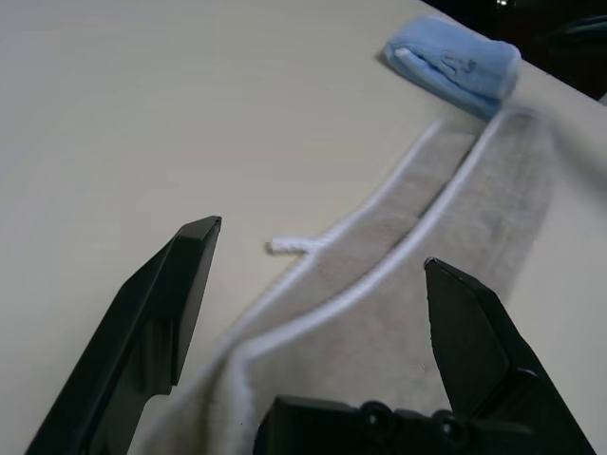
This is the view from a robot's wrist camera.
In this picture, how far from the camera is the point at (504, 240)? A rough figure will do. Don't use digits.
Thirty-two centimetres
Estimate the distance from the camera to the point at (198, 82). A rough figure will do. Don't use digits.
Thirty-four centimetres
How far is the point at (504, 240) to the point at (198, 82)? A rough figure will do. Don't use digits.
Thirty centimetres
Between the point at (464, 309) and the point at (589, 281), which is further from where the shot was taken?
The point at (589, 281)
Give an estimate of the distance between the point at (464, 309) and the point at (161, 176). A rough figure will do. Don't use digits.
Twenty-three centimetres
